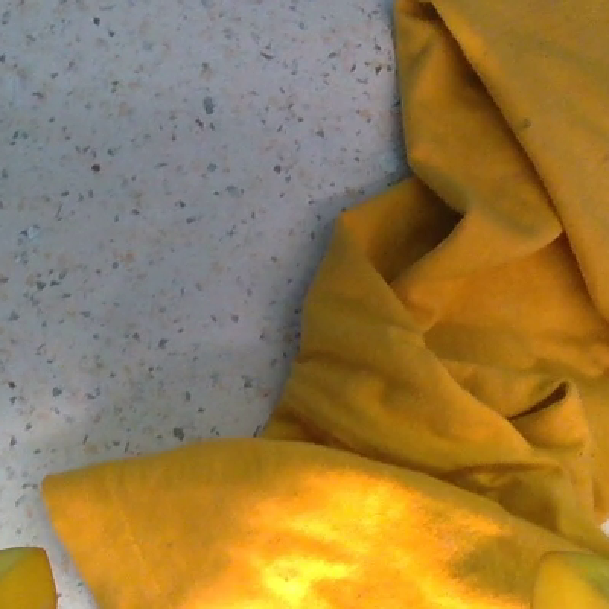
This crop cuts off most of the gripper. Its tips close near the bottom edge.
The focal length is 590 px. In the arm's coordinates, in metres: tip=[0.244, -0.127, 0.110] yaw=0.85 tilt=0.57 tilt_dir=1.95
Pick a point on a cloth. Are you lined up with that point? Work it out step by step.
Cloth: pixel (565, 265)
Going straight down, the gripper lands at: (220, 498)
Error right in the image ≈ 0.122 m
Error up in the image ≈ 0.071 m
Image right, in the arm's axes = (cos(yaw), sin(yaw)) = (cos(0.85), sin(0.85)) = (0.660, 0.751)
Image up, in the arm's axes = (-sin(yaw), cos(yaw)) = (-0.751, 0.660)
Move = error right × image right + error up × image up = 0.122 × (0.660, 0.751) + 0.071 × (-0.751, 0.660) = (0.027, 0.138) m
Target = tip + move = (0.244, -0.127) + (0.027, 0.138) = (0.271, 0.011) m
Length of the move = √(0.027² + 0.138²) = 0.141 m
Lined up (within 0.02 m)? 0.141 ≥ 0.02, so no
